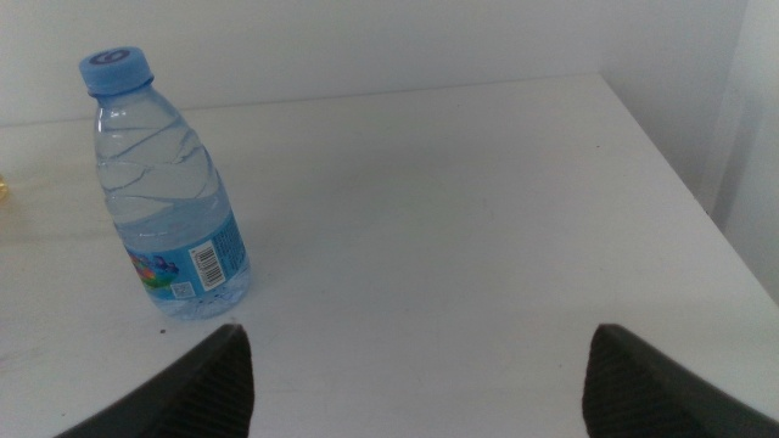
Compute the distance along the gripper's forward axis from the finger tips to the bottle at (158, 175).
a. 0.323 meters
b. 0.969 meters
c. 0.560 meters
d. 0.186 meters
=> d.
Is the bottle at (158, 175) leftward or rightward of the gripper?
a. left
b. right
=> a.
